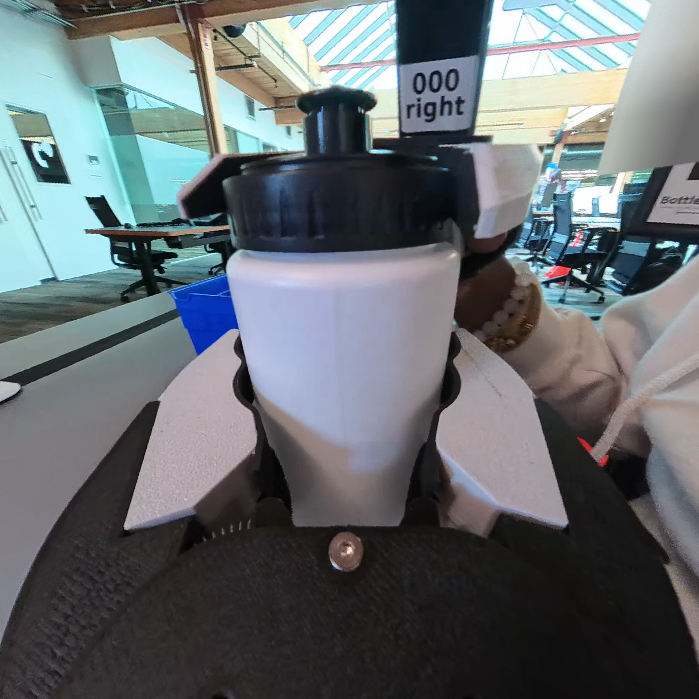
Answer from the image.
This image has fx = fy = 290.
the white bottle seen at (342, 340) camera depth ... 0.07 m
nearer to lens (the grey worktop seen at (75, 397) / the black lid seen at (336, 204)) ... The black lid
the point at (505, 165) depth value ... 0.06 m
